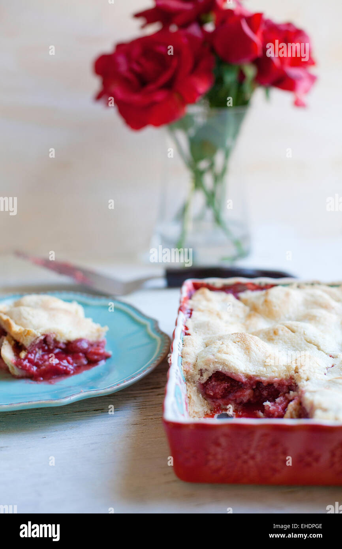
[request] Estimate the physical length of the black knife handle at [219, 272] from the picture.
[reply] Roughly 4.7 inches
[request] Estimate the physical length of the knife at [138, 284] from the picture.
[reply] Roughly 10.5 inches
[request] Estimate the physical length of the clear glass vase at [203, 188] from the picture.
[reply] Roughly 6.5 inches
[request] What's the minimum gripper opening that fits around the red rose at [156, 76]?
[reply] Roughly 4.4 inches
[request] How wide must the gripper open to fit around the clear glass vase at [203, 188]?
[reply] Roughly 3.3 inches
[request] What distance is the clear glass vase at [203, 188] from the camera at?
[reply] Roughly 30.4 inches
